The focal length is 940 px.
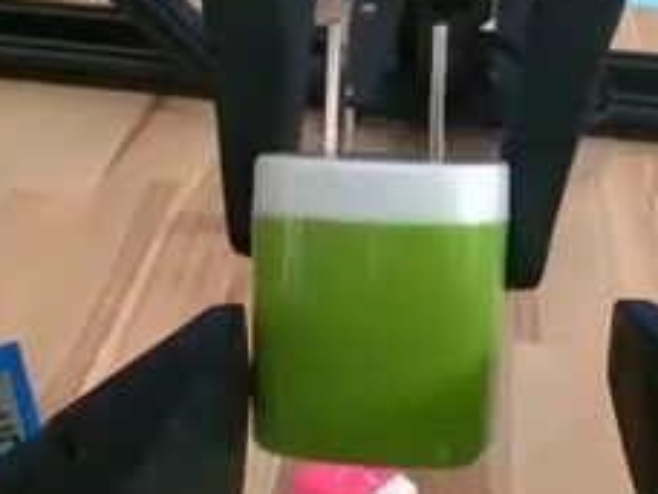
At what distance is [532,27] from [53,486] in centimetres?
7.8

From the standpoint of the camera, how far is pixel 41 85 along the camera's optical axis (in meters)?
0.570

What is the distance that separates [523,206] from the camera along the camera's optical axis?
117 millimetres

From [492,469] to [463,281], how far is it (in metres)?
0.280

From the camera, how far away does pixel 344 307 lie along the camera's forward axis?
100mm

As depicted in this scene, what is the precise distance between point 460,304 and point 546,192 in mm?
26

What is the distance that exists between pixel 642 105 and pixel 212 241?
0.876 ft

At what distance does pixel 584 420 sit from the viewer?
380mm

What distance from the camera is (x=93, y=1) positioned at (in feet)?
2.101

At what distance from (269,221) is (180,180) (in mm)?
405

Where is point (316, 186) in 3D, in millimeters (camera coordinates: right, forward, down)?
(-1, 98, -7)

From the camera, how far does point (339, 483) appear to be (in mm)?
324

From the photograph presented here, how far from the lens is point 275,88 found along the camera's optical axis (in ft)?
0.389

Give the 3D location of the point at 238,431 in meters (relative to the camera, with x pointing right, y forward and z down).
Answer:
(-0.009, 0.096, 0.018)

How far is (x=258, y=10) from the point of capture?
0.384ft

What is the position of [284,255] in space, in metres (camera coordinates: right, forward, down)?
(-0.005, 0.100, 0.001)

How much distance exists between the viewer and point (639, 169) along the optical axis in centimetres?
51.3
